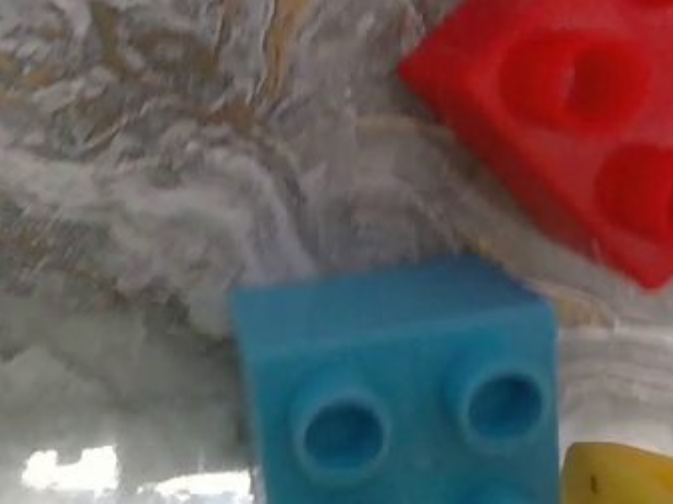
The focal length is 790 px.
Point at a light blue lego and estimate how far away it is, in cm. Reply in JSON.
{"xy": [403, 385], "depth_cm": 7.8}
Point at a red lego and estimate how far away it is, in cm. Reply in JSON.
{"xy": [651, 59], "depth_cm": 7.3}
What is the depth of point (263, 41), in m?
0.09
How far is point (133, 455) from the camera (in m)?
0.10
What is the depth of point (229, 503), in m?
0.10
